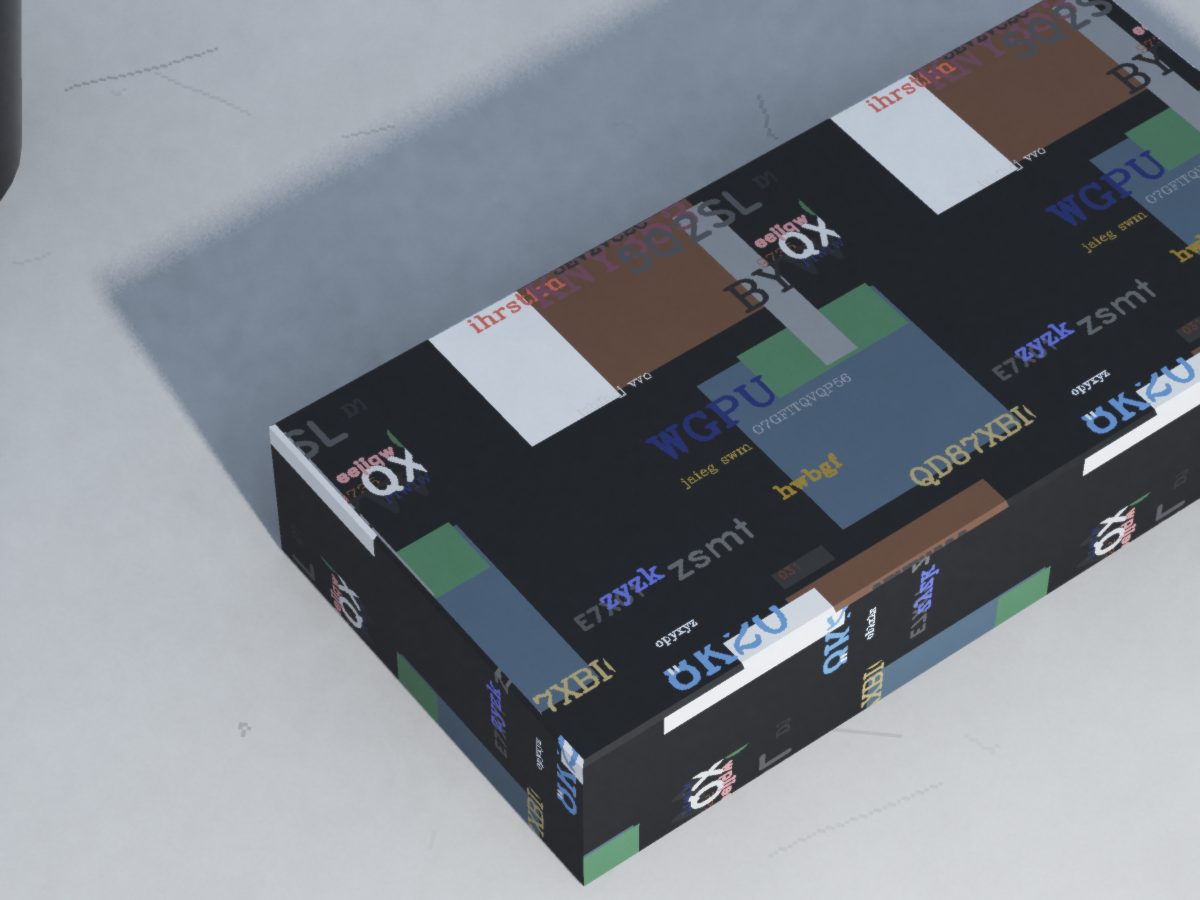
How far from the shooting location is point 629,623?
0.619 m

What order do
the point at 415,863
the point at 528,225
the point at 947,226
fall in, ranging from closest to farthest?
1. the point at 415,863
2. the point at 947,226
3. the point at 528,225

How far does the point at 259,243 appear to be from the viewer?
72.0cm

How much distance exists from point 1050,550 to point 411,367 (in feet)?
0.370

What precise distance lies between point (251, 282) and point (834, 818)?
15.8cm

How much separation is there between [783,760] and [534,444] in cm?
6.7

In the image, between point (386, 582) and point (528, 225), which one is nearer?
point (386, 582)

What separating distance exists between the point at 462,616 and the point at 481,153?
142 mm

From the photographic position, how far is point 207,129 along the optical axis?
739 millimetres

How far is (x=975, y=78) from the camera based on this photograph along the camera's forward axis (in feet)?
2.292

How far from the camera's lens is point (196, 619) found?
2.175 ft

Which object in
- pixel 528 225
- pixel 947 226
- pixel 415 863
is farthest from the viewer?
pixel 528 225

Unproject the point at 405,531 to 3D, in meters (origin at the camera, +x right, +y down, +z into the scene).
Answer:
(-0.032, 0.013, 0.631)

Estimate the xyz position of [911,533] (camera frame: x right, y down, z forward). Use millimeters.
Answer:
(51, 14, 630)

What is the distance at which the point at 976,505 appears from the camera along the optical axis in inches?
24.97

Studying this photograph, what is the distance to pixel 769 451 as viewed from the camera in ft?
2.105

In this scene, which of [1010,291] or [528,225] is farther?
[528,225]

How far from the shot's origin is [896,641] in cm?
64.1

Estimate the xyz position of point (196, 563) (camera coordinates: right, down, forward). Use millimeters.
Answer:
(-70, 20, 671)

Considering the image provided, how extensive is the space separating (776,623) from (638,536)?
2.8 centimetres

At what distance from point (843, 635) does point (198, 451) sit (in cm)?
13.0

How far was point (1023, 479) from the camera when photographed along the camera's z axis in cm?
63.8
